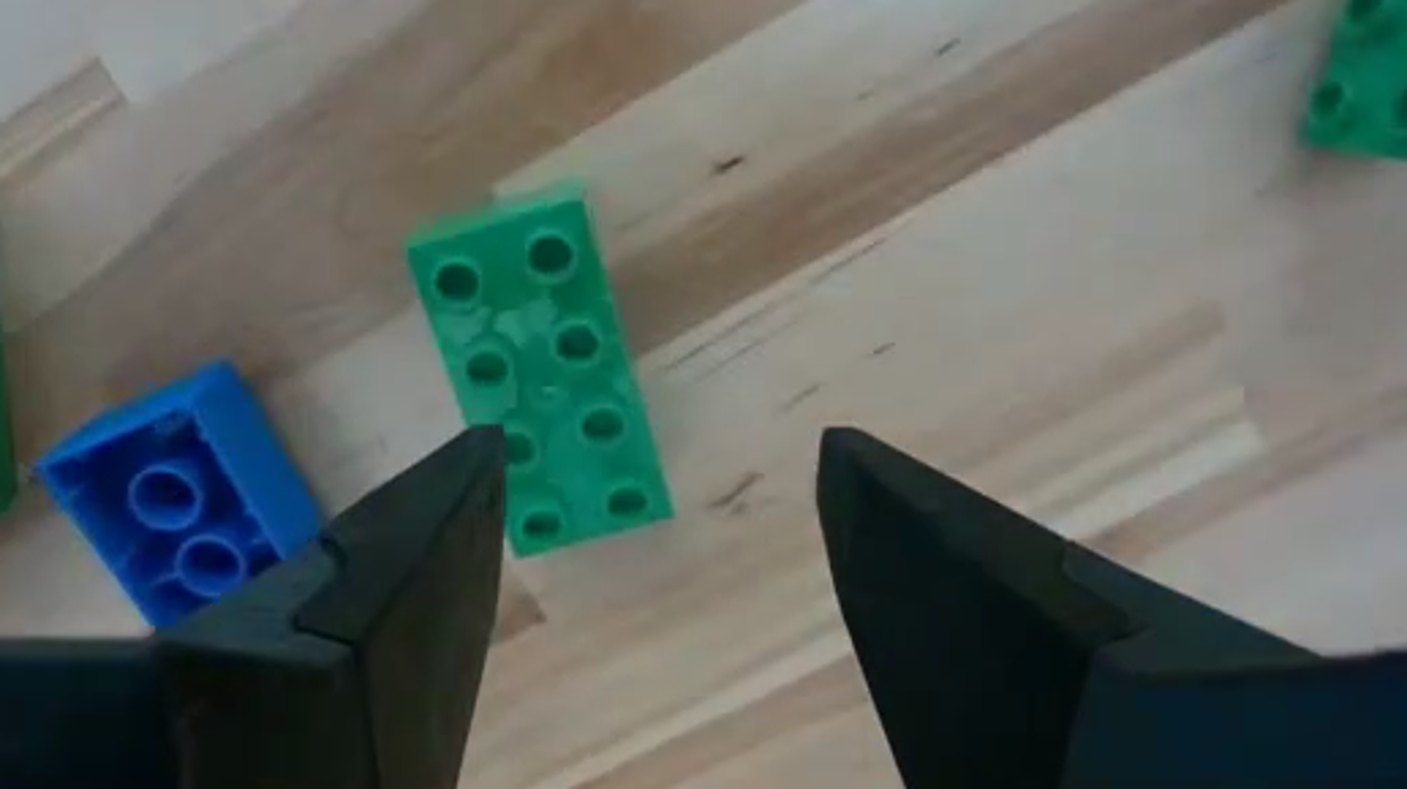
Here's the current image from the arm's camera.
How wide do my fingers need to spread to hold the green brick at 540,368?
About 3.0 centimeters
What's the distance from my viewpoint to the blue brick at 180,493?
About 15.8 centimeters
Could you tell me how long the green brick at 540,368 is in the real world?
About 6.2 centimeters
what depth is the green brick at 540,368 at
About 15.0 centimeters
